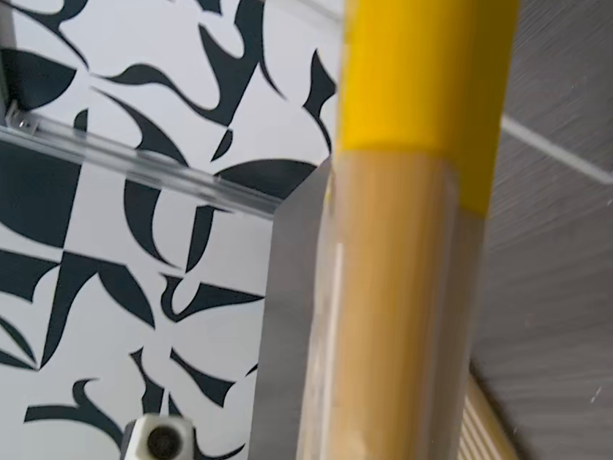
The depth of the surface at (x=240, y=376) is 0.802 metres.
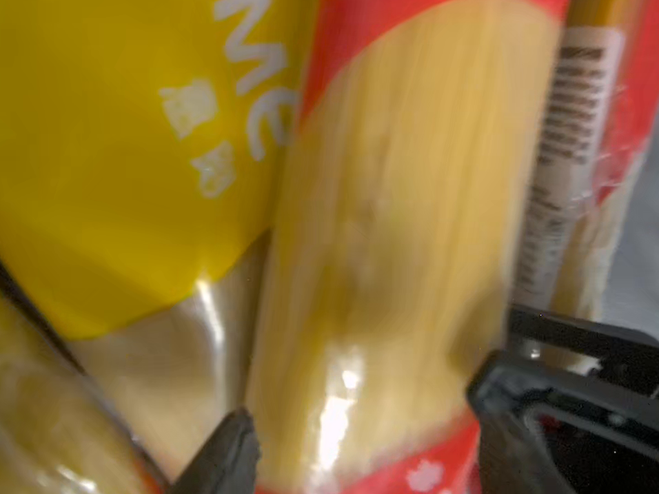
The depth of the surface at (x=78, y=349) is 0.098 metres.
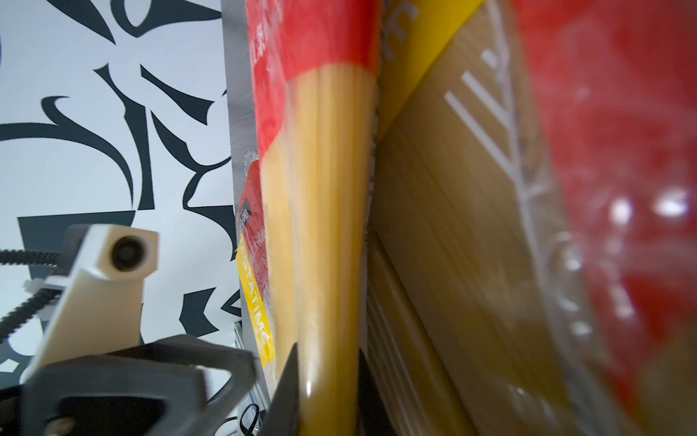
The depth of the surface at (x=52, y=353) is 0.120 metres.
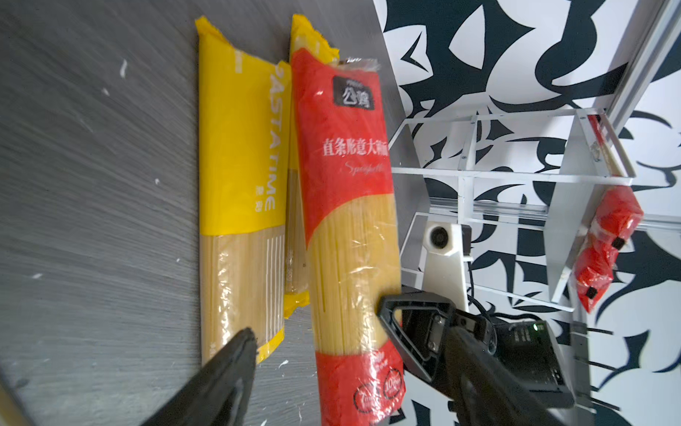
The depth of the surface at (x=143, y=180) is 0.172 metres.
